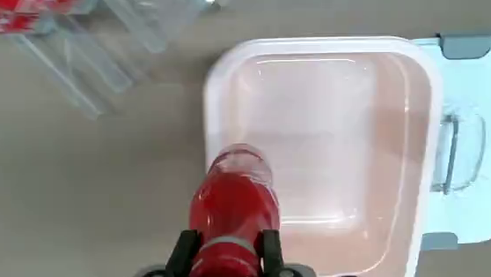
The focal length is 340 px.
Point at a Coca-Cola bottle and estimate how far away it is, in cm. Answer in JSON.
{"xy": [230, 243], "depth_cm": 12.6}
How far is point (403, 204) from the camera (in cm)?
40.9
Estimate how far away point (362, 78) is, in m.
0.47
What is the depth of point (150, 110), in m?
0.49
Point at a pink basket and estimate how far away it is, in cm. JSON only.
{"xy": [316, 49], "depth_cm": 32.5}
